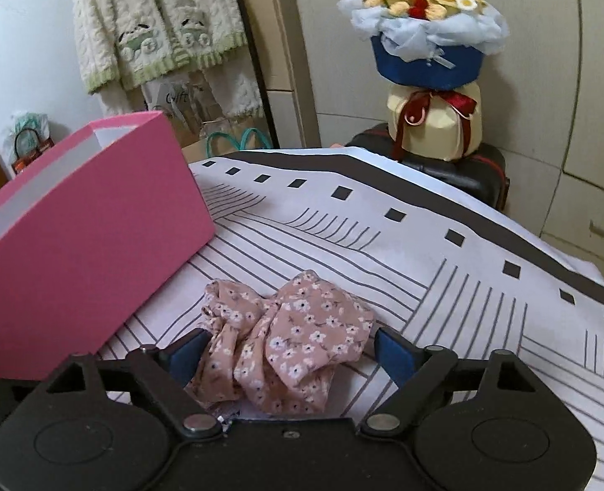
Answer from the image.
Checking: how far is pixel (504, 268) from my camera right now? Round it.
Answer:
20cm
Am I right that pixel (384, 310) is closer to the camera than pixel (421, 158), or not?
Answer:
yes
How far from pixel (219, 147) is pixel (368, 82)? Round it.
Answer:
56cm
Which of these two is further from the camera: pixel (395, 169), pixel (447, 252)?
Answer:
pixel (395, 169)
depth from camera for pixel (219, 147)
Round it.
Answer:
102cm
From pixel (421, 158), how far is pixel (447, 252)? Round it.
Answer:
39cm
What's the spatial distance between pixel (384, 310) and pixel (395, 169)? Round it.
Answer:
17cm
